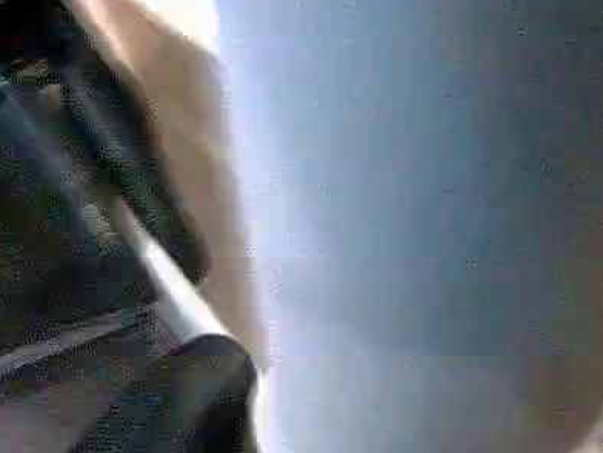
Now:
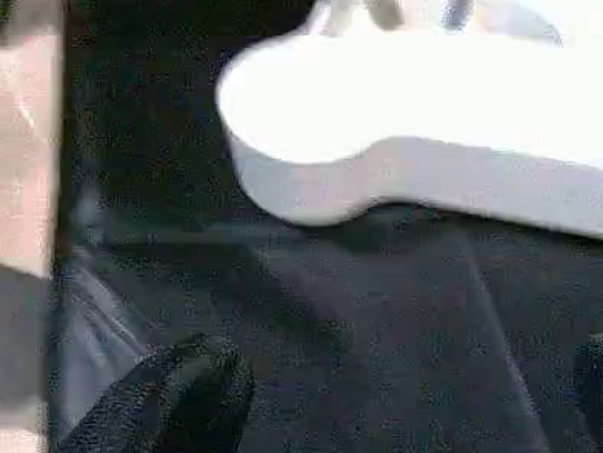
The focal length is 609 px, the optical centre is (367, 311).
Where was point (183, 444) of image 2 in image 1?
on the gripper
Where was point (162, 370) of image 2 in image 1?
on the gripper
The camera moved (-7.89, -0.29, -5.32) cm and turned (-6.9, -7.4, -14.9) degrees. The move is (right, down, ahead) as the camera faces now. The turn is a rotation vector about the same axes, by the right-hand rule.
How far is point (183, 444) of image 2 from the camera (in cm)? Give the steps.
Match in image 1: it moves with the camera, so can't triangulate
Estimated depth ≈ 7.7 cm
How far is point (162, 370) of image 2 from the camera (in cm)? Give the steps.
Match in image 1: it moves with the camera, so can't triangulate
Estimated depth ≈ 8.2 cm
